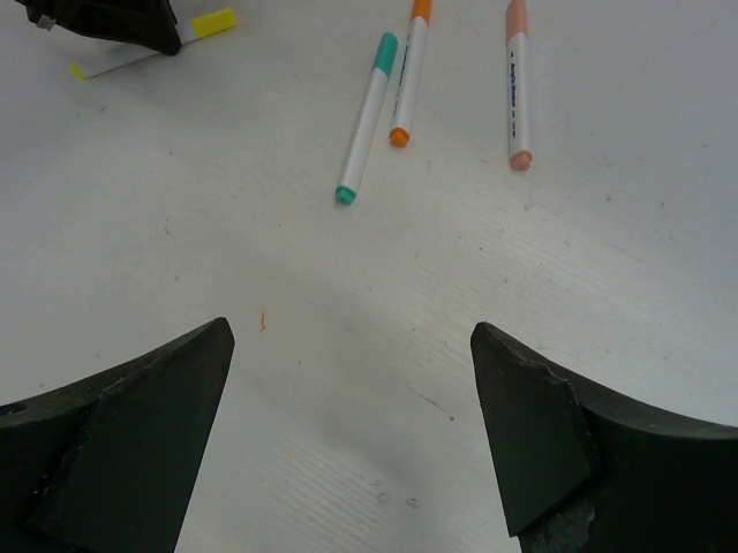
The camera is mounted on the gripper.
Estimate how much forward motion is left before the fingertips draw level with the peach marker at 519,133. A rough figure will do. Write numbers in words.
One hundred sixty-two millimetres
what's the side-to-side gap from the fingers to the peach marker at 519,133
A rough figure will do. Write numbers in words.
Right: ninety-six millimetres
